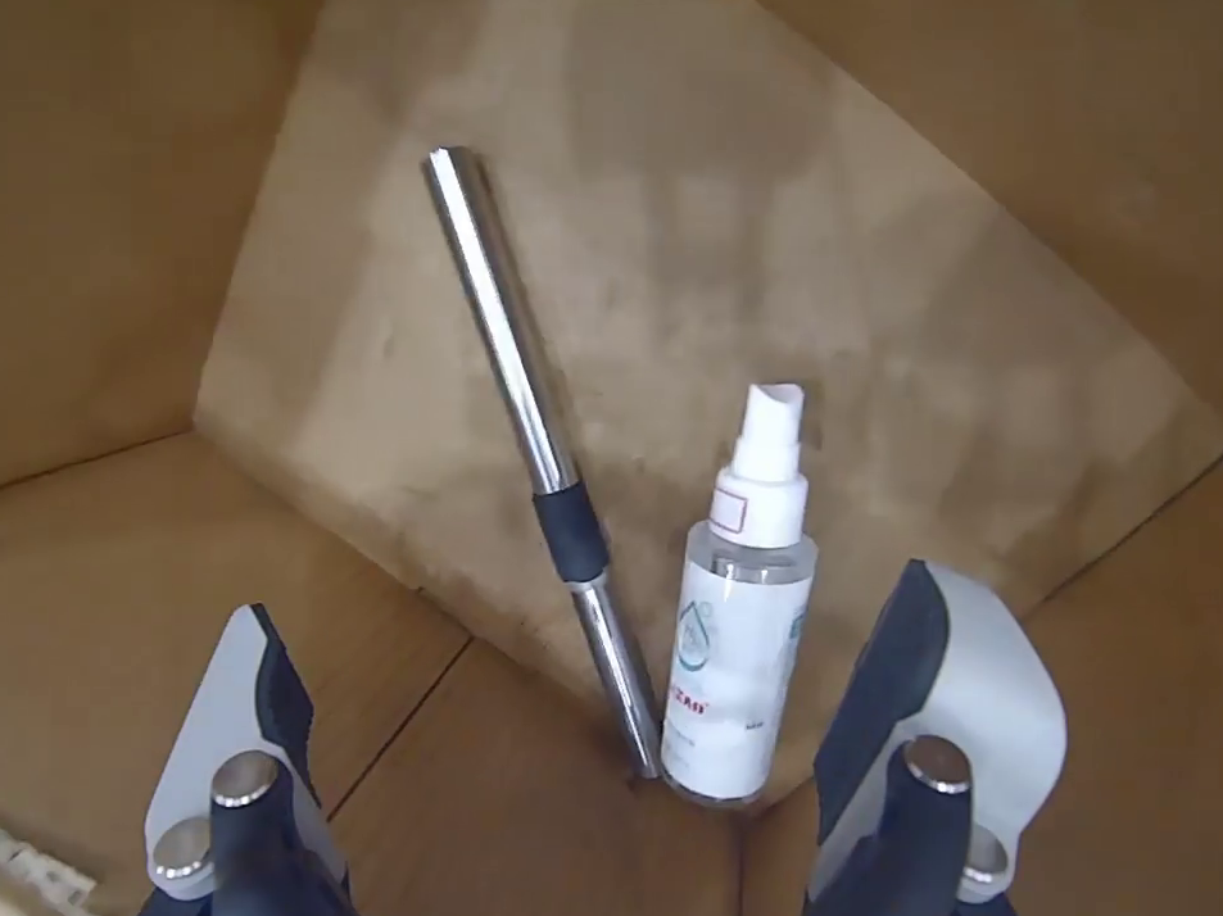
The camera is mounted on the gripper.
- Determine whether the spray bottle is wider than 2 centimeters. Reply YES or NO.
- YES
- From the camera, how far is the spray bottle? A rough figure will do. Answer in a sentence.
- The image puts the spray bottle at a depth of 20 centimeters.
